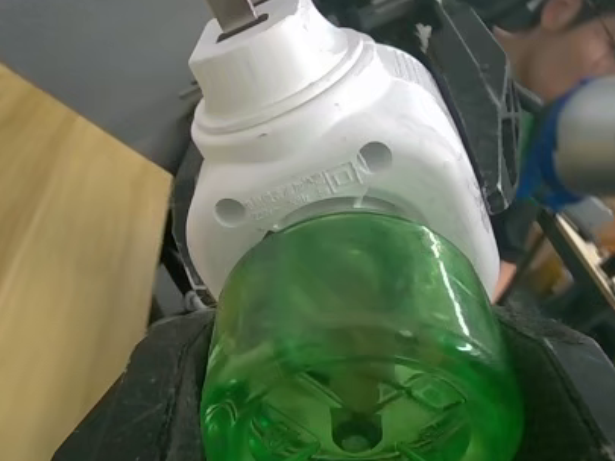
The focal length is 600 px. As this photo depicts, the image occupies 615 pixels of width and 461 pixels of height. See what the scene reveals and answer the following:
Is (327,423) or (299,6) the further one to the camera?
(299,6)

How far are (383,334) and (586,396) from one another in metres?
0.023

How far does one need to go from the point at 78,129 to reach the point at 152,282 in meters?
0.167

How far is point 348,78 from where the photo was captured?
0.097 meters

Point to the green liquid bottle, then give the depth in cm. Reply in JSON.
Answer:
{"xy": [360, 372], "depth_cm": 7.0}

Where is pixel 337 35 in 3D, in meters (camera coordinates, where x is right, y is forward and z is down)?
(0.005, 0.101, -0.032)

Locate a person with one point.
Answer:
[600,12]

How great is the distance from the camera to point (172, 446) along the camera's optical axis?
0.062 meters

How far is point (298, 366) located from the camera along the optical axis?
0.070 meters

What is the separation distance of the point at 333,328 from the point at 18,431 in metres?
0.299

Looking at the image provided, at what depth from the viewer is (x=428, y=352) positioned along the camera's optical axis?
6.9 centimetres

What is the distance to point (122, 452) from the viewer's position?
60mm

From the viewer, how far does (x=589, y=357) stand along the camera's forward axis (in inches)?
2.86

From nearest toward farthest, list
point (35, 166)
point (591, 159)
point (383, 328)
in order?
point (383, 328), point (591, 159), point (35, 166)

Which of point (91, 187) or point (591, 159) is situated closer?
point (591, 159)

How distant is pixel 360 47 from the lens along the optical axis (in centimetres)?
10.0

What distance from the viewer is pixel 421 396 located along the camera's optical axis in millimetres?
73

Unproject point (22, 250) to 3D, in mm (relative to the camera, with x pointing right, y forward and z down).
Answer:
(-189, 393, 13)
